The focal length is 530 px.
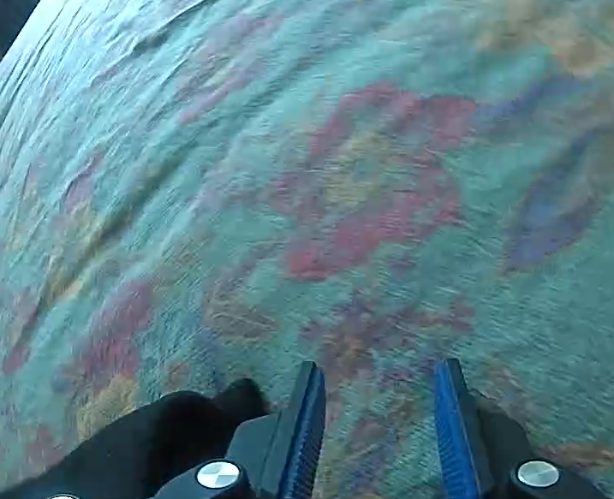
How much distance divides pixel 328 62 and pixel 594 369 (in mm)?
172

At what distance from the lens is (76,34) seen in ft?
1.855

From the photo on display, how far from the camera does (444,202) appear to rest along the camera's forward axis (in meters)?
0.158

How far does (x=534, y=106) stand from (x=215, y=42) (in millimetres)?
211

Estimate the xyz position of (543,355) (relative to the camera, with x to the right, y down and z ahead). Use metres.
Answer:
(0.059, 0.027, 0.122)

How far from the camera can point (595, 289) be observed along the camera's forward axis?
117mm

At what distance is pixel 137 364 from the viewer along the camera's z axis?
22.8 cm

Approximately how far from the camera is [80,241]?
0.998 ft

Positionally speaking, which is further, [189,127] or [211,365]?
[189,127]

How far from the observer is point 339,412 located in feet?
0.519

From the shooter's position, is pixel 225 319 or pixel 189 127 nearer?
pixel 225 319

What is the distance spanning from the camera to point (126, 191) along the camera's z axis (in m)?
0.290

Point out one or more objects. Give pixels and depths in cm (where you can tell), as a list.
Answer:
- bed (551, 32): 15.2 cm
- pants (157, 443)
- bedspread (551, 75): 14.6 cm

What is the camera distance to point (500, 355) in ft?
0.425

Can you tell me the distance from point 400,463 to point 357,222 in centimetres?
8.2

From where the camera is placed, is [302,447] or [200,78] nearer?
[302,447]

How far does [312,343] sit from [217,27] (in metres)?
0.218

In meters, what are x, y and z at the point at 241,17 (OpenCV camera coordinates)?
(-0.042, -0.137, 0.291)
